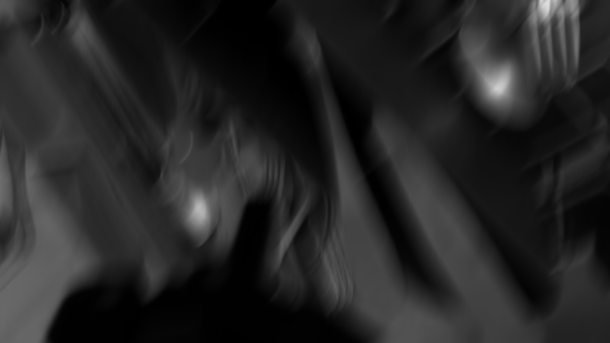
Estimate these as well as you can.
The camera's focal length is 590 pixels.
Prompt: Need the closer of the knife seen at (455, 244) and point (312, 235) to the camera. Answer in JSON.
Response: {"result": "knife seen at (455, 244)"}

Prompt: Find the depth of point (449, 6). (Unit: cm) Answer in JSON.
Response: {"result_cm": 31.9}

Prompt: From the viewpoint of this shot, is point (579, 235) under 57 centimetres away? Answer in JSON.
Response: {"result": true}

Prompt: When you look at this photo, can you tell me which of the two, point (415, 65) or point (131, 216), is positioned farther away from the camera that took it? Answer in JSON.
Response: {"result": "point (131, 216)"}

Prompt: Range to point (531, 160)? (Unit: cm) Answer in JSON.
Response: {"result_cm": 35.1}

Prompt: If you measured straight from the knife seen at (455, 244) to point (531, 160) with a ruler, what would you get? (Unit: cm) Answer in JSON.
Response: {"result_cm": 14.7}

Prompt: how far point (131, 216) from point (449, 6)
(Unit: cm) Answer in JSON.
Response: {"result_cm": 32.3}

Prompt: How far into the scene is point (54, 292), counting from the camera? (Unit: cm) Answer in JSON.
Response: {"result_cm": 194.8}

